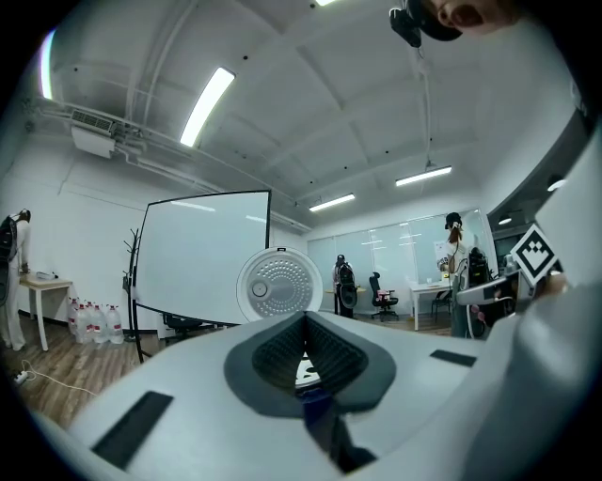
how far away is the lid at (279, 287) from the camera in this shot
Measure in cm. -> about 42.5 cm
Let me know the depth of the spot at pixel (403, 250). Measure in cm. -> about 313.1 cm
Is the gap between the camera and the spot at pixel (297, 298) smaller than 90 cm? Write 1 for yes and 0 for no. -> 1
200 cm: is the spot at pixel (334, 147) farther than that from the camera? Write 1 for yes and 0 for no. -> 1
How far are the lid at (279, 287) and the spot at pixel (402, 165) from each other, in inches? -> about 160.3 in
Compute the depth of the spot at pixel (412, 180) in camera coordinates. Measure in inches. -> about 89.2 in
